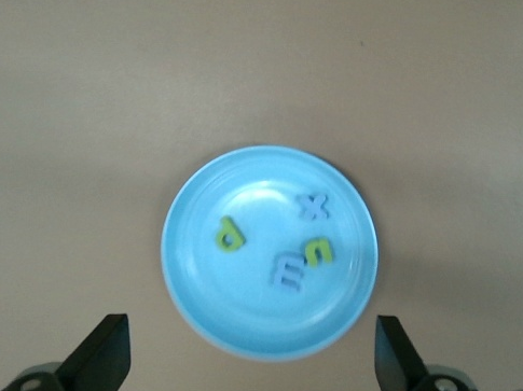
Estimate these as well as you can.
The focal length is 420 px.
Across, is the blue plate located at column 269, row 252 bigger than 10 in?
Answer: No.
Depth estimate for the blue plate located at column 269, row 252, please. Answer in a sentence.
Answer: The distance between the lens and the blue plate located at column 269, row 252 is 15.9 in.
